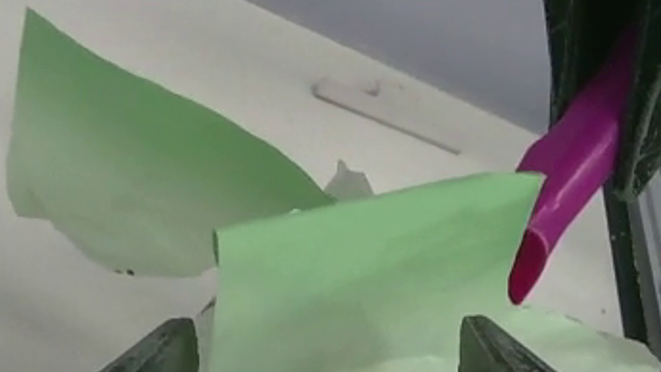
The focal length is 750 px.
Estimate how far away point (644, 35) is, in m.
0.241
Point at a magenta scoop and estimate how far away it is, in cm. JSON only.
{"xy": [577, 154], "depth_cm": 25.5}
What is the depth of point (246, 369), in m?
0.140
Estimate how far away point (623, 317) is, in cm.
66.9
